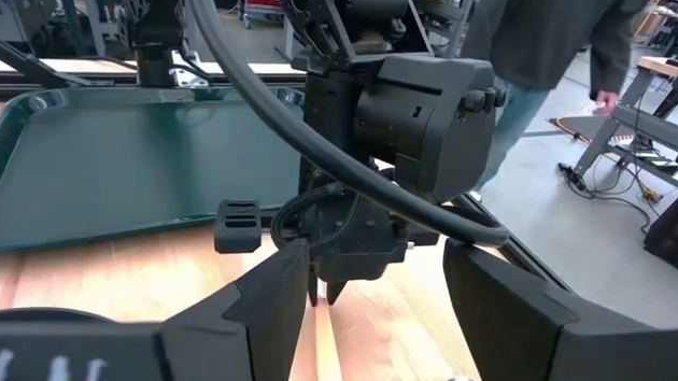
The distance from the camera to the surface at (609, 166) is 301.5 centimeters.
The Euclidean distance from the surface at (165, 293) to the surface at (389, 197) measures 28.8 centimeters.
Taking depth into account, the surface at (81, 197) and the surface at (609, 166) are 376.6 centimeters apart.
